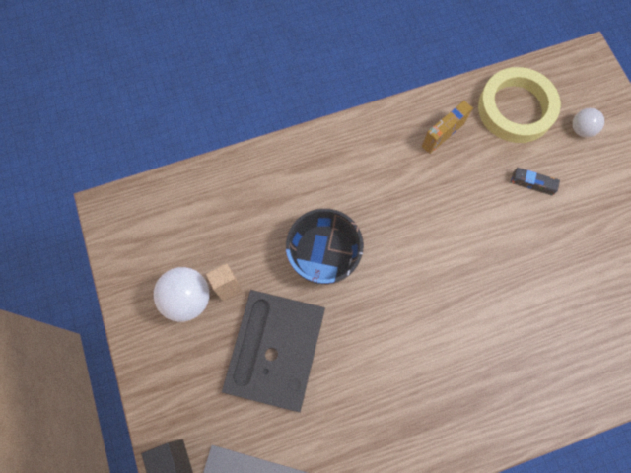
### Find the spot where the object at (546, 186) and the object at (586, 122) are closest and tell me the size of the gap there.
Around 0.08 meters.

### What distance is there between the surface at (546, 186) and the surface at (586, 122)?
Around 0.11 meters.

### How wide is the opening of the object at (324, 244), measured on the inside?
Around 0.09 meters.

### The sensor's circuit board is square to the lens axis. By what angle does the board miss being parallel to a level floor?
Around 17 deg.

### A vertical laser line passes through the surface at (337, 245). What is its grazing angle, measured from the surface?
Around 90 deg.

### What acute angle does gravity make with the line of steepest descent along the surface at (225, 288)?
Around 1 deg.

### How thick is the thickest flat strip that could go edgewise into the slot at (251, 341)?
Around 0.02 meters.

